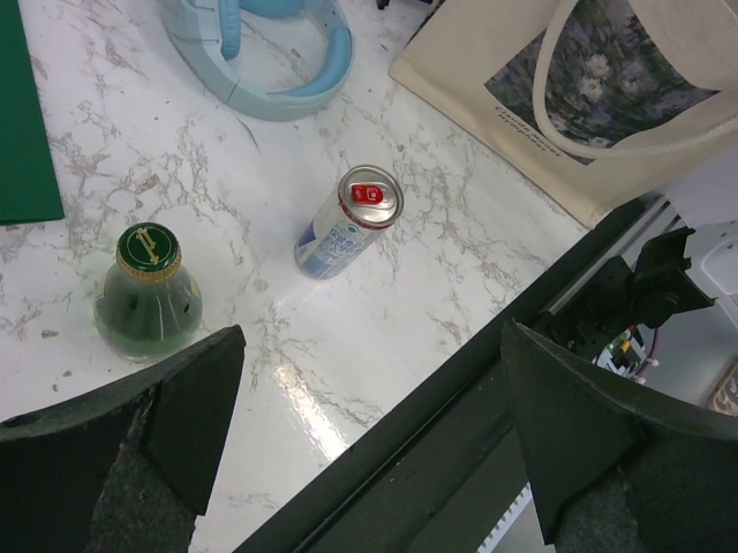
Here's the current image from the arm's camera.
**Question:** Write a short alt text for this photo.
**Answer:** A robot gripper's view of a marbled white surface with a can, a green bottle, light blue headphones and a cream tote bag.

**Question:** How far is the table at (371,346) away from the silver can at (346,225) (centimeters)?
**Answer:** 15.3 cm.

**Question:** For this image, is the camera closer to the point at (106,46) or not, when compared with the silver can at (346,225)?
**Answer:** No.

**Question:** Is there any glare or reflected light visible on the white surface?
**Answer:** Yes, there is a bright streak of reflected light on the glossy surface near the bottom of the photo.

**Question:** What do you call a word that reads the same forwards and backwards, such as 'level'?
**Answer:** A word that reads the same in both directions is called a palindrome.

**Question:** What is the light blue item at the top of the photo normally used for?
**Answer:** It is a pair of headphones, normally used for listening to music or other audio.

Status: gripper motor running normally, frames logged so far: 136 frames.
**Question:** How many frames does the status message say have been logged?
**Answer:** The status message says 136 frames have been logged.

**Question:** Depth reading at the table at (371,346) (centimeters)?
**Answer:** 44.7 cm.

